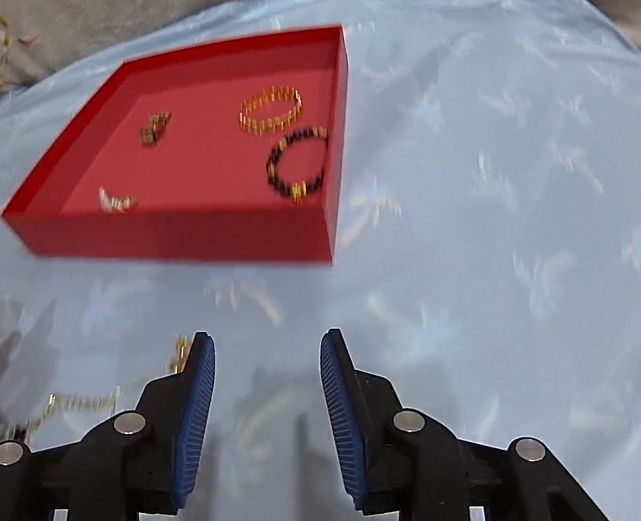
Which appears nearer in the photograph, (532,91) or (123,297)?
(123,297)

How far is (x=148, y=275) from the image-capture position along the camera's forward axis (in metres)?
0.248

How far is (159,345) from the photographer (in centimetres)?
21.5

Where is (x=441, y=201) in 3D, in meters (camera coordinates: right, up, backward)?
(0.080, 0.038, -0.259)

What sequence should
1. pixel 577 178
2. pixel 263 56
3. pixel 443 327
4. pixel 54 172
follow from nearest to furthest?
pixel 443 327 → pixel 577 178 → pixel 54 172 → pixel 263 56

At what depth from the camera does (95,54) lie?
19.21 inches

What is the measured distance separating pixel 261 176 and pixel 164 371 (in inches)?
6.14

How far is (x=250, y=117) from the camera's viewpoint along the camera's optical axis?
344mm

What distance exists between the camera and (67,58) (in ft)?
1.578

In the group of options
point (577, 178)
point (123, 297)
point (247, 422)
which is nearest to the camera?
point (247, 422)

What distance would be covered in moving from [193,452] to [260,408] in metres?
0.112

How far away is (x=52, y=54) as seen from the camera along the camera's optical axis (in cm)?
46.7

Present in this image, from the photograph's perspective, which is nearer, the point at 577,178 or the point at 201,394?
the point at 201,394

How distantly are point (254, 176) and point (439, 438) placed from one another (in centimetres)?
25.0

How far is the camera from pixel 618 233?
0.742ft

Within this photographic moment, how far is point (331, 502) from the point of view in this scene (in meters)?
0.155

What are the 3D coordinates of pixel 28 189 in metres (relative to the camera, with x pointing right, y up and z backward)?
(-0.231, 0.055, -0.264)

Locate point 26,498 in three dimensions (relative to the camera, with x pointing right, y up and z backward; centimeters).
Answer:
(-5.1, -4.5, -5.1)

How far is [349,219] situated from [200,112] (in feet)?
0.669

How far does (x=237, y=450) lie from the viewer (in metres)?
0.174

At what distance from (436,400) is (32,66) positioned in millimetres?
690

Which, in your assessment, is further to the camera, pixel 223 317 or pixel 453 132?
pixel 453 132

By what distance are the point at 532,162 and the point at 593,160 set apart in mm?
63
